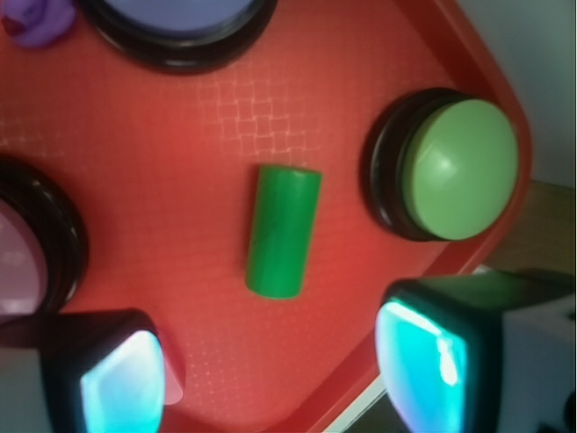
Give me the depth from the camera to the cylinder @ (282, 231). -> 13.1 cm.
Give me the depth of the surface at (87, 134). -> 12.5 cm.
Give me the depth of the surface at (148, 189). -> 13.8 cm.
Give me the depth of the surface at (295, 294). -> 14.2 cm.
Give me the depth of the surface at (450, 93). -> 14.4 cm.
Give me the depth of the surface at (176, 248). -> 14.9 cm.
